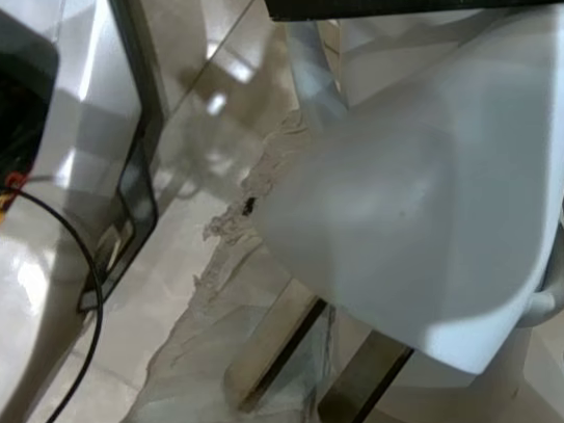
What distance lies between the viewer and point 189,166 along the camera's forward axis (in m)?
0.885

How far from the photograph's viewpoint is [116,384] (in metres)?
0.970

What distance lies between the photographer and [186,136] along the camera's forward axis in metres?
0.875

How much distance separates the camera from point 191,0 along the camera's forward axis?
2.692 ft

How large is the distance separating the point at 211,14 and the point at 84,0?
0.227 metres

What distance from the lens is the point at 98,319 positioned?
892 mm

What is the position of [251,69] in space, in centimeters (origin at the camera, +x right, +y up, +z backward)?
(-3.5, 17.7, -84.2)

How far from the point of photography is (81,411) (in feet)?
3.221

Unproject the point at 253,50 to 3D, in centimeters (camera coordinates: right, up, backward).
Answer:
(-3.2, 19.9, -83.4)

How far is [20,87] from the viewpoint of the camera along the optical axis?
658 mm

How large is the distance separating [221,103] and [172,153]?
0.089 metres

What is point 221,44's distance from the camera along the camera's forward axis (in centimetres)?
83.5
